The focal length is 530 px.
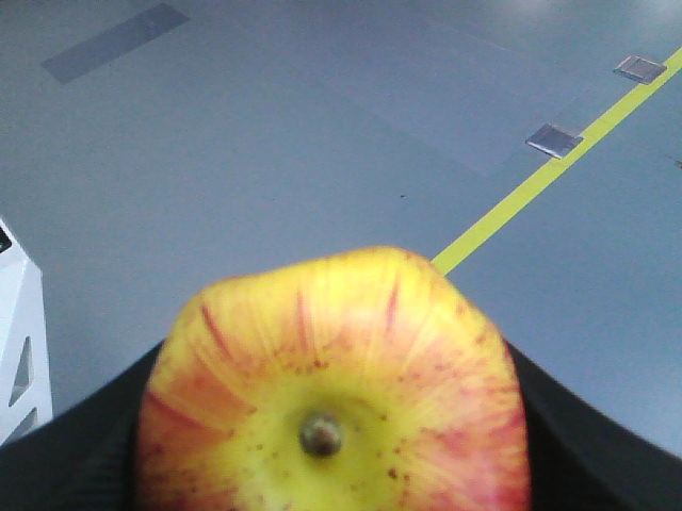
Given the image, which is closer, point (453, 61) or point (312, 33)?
point (453, 61)

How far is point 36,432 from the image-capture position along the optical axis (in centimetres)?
7.8

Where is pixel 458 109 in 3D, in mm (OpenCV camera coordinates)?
(379, -412, 1697)

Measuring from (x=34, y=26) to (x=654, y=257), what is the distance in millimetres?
2672

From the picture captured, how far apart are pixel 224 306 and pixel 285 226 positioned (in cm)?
139.0

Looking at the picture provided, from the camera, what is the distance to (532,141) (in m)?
1.561

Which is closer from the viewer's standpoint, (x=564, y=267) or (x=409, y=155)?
(x=564, y=267)

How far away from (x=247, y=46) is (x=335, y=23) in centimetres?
36.6

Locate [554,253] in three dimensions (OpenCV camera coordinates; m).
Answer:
(0.523, 0.042, 1.293)

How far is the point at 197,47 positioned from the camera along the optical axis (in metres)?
2.170

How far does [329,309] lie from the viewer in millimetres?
86

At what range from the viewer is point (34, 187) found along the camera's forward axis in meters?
1.722

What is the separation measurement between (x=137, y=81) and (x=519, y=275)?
160.8 cm

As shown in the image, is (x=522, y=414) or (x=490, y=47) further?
(x=490, y=47)

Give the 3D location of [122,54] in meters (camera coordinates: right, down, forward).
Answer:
(-0.909, -0.758, 2.205)

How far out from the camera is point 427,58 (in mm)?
1908

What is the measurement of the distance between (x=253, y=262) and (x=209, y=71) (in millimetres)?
988

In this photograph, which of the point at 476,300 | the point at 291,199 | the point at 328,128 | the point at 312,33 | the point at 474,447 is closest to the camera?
the point at 474,447

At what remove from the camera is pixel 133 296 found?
1.384m

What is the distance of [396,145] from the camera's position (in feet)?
5.339

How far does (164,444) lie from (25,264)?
48.1 cm

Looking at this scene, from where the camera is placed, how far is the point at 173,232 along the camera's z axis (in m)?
1.514

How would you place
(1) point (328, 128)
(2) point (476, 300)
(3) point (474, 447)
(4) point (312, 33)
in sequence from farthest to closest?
(4) point (312, 33)
(1) point (328, 128)
(2) point (476, 300)
(3) point (474, 447)
